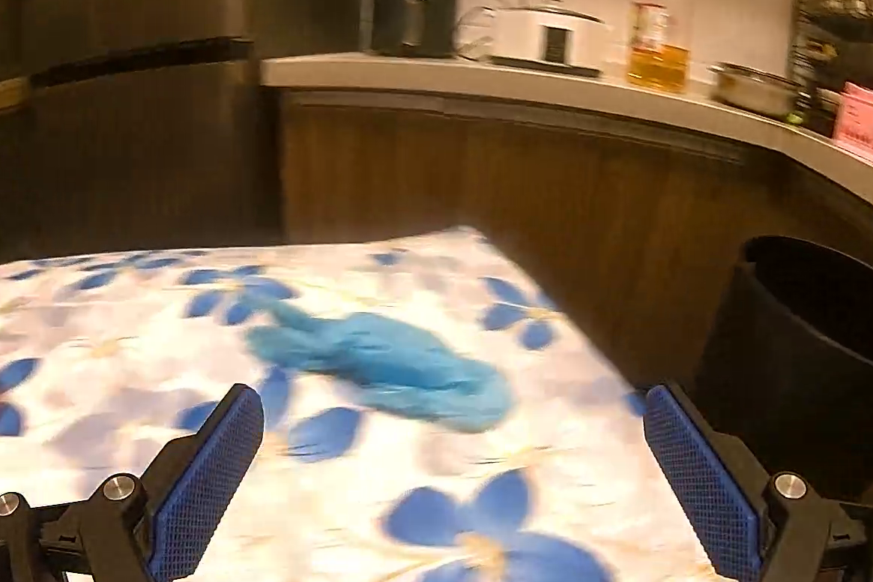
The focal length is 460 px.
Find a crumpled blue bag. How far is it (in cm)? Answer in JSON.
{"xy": [380, 361], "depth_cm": 24.2}
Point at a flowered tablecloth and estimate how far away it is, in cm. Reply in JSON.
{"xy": [531, 560], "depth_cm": 17.0}
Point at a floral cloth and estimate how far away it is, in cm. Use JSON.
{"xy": [320, 530], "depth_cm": 16.8}
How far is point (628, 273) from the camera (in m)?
0.864
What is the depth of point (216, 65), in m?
0.664
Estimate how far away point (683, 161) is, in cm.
75.3
